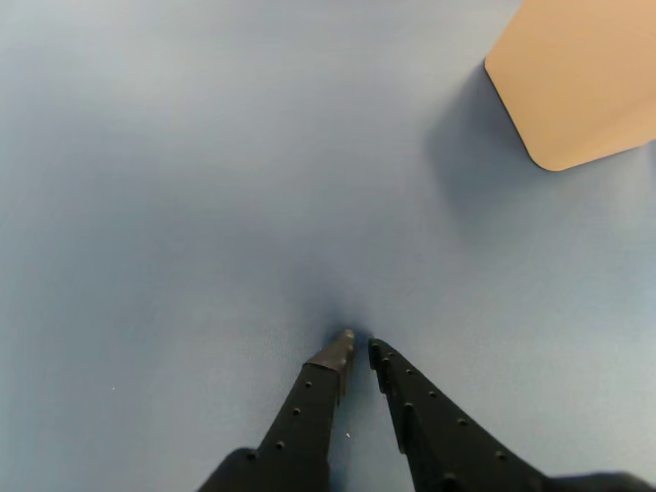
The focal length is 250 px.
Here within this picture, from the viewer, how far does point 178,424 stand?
0.380 ft

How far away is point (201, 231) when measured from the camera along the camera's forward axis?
0.12 metres

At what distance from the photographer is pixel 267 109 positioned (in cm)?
12.2

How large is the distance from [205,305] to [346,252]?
0.07m

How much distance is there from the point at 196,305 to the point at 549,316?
164 mm

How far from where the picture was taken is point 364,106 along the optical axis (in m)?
0.12

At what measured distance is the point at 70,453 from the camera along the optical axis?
0.12 m

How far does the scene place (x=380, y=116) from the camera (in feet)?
0.40

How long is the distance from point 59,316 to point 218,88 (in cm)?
13.2

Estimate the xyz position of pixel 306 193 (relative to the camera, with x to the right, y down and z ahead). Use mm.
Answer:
(-7, -25, 119)

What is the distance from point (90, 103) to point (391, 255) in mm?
166

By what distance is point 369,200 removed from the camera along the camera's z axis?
4.68 inches

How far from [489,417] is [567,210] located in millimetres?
102

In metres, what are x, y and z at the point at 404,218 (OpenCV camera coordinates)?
(0.039, -0.013, 0.118)

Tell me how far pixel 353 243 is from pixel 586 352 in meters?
0.12

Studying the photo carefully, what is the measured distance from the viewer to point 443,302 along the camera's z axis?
0.383ft

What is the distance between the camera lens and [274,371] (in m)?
0.12

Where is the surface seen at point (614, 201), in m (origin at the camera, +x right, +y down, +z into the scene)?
(0.138, -0.021, 0.116)
